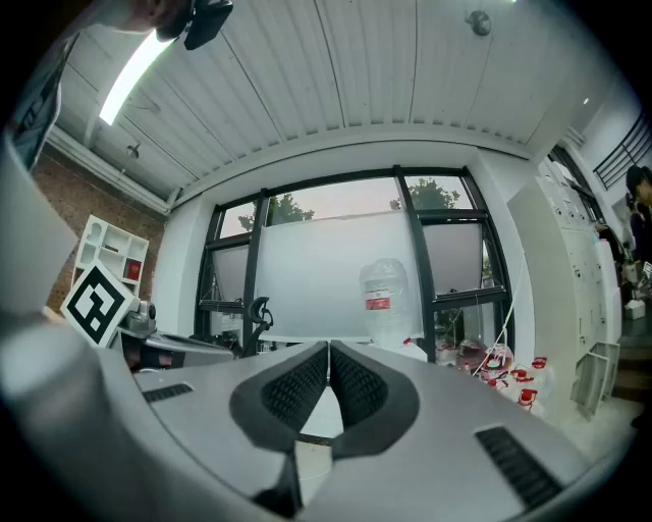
- proximity winner the bottle at (384, 298) vs pixel (196, 214): bottle at (384, 298)
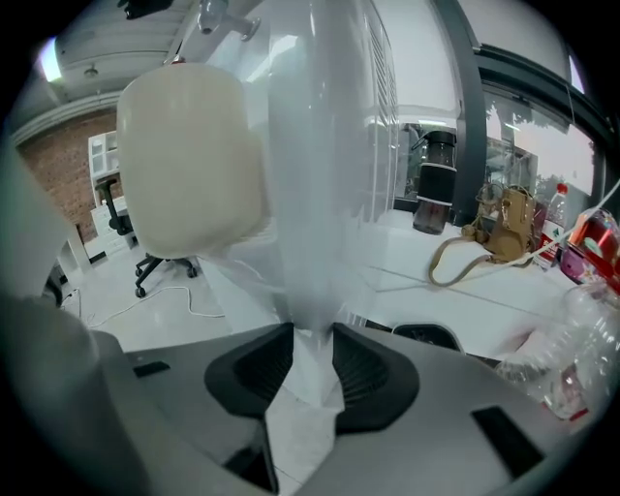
- proximity winner the dark bottle at (435, 193) vs pixel (283, 347): pixel (283, 347)
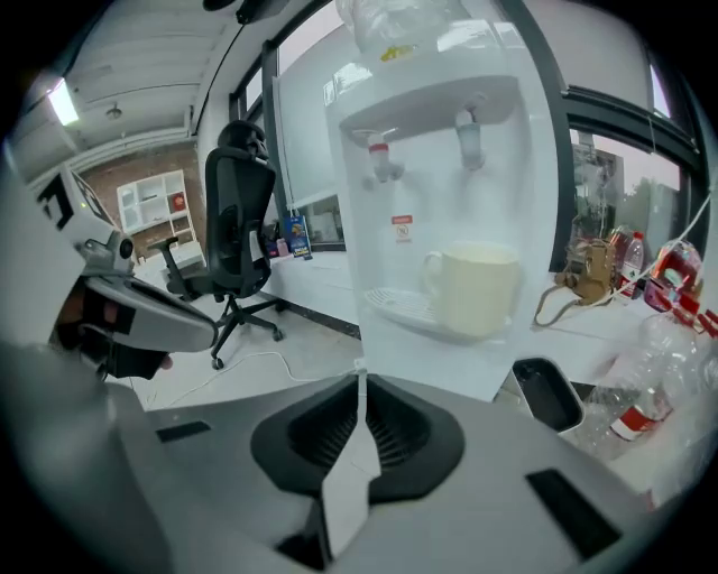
- proximity winner the cup at (477, 290) vs the chair at (241, 237): cup
